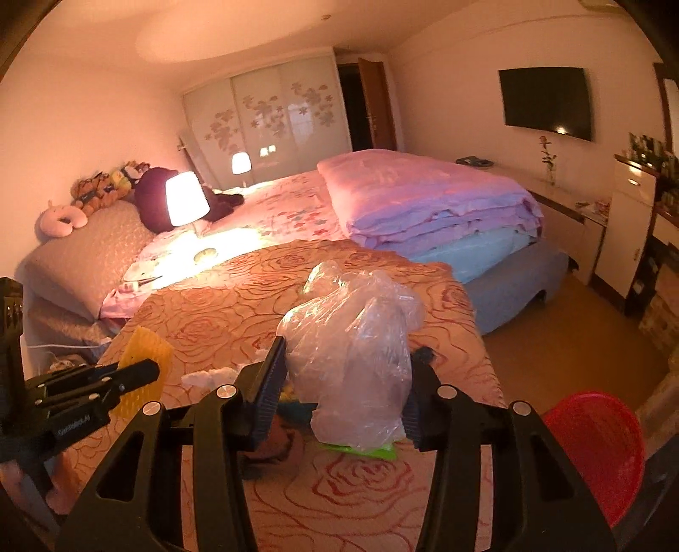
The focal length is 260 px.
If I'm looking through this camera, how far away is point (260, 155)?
3.33 m

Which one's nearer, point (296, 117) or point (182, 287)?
point (182, 287)

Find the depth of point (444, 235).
0.83 m

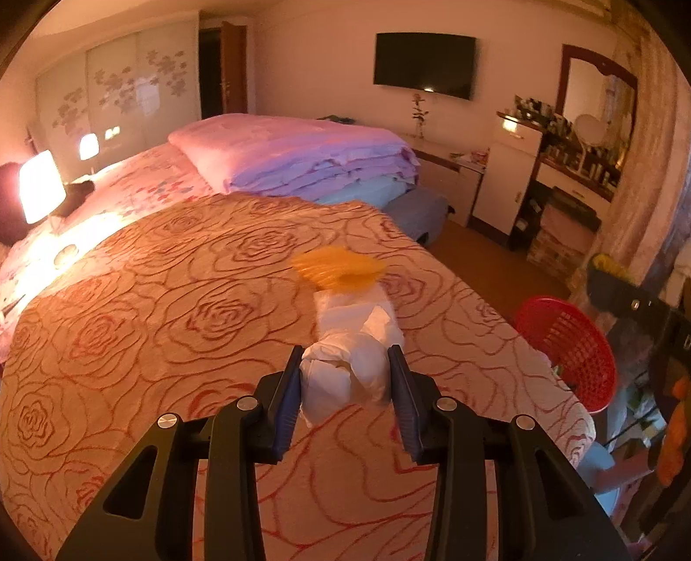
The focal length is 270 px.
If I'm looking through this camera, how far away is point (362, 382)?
0.10 m

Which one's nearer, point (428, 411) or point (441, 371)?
point (428, 411)

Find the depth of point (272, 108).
3.24 m

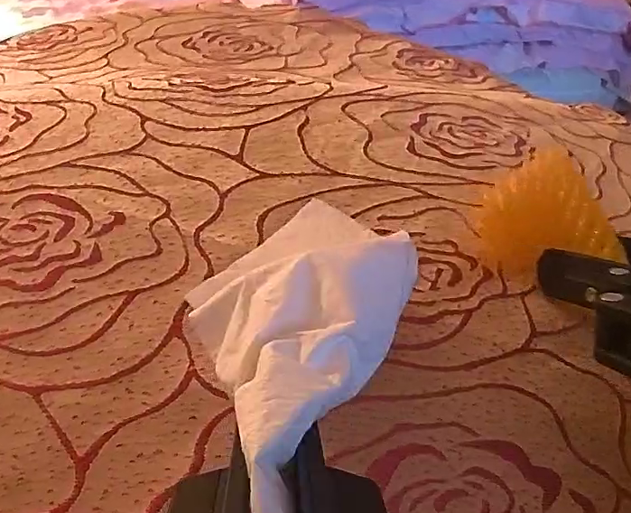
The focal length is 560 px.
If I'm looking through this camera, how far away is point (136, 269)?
0.18 m

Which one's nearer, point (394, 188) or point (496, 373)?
point (496, 373)

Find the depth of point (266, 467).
0.09 m

